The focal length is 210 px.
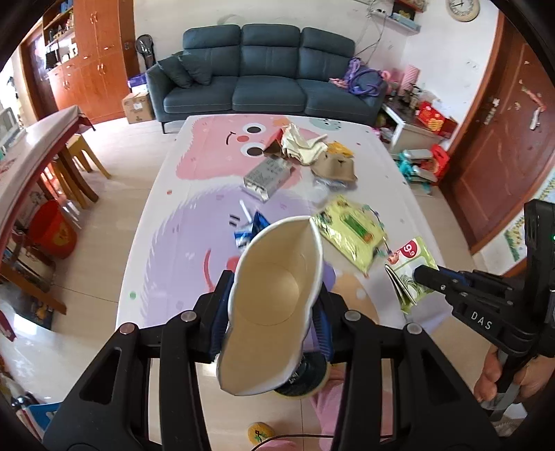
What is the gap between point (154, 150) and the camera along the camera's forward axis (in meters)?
1.562

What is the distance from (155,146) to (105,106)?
1324mm

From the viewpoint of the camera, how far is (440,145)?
1.534m

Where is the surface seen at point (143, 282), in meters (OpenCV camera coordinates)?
(-0.218, 0.107, 0.303)

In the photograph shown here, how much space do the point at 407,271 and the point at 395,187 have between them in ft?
1.301

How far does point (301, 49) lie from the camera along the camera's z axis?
1658mm

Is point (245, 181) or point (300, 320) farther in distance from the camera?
point (245, 181)

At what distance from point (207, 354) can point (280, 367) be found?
37 mm

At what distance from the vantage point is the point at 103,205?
1.183 m

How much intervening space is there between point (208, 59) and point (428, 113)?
86.23 inches

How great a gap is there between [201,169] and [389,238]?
44.7 centimetres

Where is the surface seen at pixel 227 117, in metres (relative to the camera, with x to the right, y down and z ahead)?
(-0.148, -0.336, 0.638)

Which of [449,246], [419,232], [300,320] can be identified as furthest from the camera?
[449,246]

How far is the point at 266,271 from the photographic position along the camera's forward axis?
108 millimetres

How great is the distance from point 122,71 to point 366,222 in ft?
8.950

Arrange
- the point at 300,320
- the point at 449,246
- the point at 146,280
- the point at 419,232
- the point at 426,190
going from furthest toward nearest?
the point at 426,190 → the point at 449,246 → the point at 419,232 → the point at 146,280 → the point at 300,320

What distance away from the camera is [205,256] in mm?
347

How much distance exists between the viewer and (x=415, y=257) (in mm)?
182

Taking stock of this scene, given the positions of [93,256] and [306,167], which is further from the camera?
[93,256]

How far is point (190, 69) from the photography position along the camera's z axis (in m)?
1.389

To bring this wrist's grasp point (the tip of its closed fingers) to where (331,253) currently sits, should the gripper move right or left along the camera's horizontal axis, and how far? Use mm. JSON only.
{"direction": "right", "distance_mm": 106}

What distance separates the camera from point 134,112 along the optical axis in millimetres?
1761

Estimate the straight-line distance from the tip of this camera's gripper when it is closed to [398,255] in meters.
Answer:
0.144

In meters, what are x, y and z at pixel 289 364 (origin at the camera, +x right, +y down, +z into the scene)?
(0.008, 0.067, 0.081)

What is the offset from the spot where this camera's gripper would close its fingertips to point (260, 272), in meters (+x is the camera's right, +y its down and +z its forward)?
(-0.006, -0.007, -0.024)

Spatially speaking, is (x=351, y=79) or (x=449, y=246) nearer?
(x=449, y=246)

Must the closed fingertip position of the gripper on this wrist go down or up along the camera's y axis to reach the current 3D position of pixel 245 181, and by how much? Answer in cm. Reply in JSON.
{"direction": "up", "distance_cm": 11.1}
